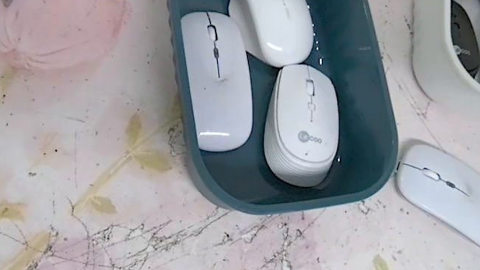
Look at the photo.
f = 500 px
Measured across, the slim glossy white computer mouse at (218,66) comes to 49 mm.
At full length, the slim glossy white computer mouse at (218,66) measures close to 108 mm.
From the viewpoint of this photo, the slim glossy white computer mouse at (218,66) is 397 mm away.
